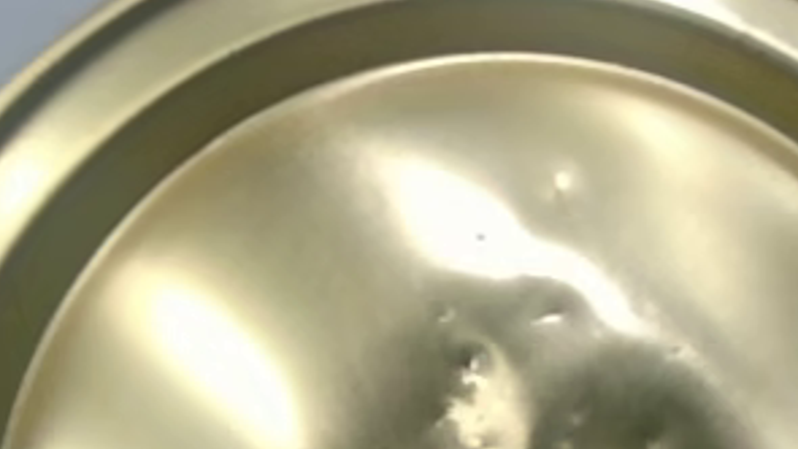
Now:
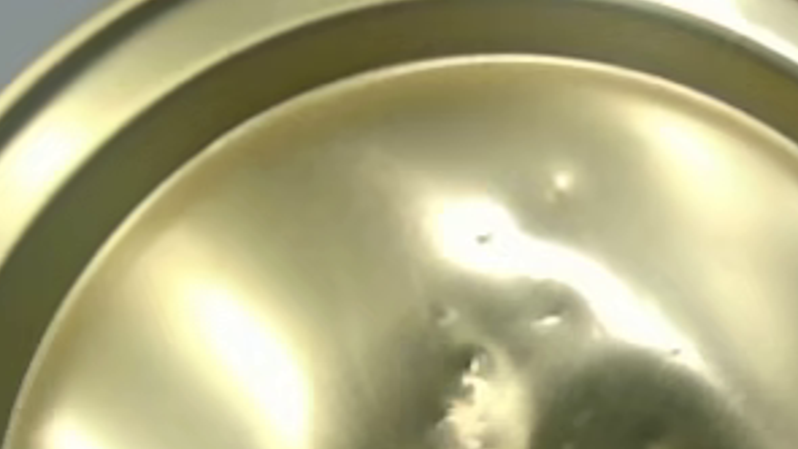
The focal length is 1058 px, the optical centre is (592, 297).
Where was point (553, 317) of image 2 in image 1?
moved
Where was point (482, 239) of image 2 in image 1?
moved
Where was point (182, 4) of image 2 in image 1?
moved
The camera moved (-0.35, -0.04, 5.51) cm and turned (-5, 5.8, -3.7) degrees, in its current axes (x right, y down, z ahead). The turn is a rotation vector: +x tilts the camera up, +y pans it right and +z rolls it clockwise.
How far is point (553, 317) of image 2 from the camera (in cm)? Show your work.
In image 1: it moved, so can't triangulate
Estimated depth ≈ 14.0 cm
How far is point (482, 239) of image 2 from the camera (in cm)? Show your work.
In image 1: it moved, so can't triangulate
Estimated depth ≈ 14.0 cm
